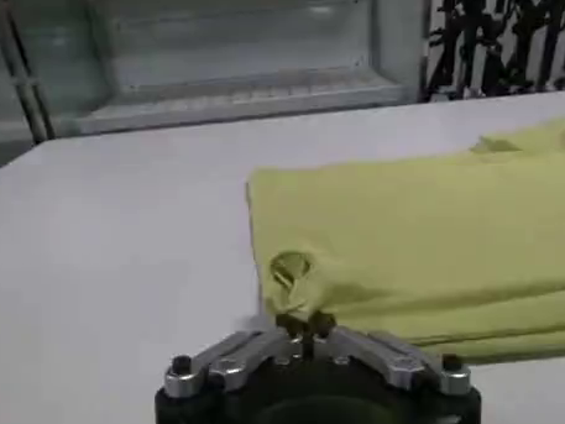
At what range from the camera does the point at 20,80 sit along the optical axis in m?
0.961

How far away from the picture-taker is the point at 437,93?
1384mm

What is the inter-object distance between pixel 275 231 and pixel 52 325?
17.0cm

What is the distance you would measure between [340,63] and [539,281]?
130.9cm

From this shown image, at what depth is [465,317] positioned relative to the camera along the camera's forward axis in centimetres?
22.1

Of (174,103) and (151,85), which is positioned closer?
(174,103)

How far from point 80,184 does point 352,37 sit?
1165 millimetres

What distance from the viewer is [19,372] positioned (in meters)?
0.227

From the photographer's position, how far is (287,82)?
130.4cm

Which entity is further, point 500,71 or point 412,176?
point 500,71

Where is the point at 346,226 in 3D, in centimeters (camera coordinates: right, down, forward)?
(5.0, 1.2, 32.0)

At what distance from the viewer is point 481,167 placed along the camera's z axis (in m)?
0.408

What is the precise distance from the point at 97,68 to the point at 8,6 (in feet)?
1.365

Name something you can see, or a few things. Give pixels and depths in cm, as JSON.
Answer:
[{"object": "shirt", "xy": [476, 224], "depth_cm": 30.2}]

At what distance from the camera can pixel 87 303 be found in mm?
281

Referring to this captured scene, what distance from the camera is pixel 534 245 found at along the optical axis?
10.60 inches

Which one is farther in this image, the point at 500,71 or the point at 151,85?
the point at 151,85

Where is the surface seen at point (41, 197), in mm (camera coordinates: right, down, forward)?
(-279, -17, 467)
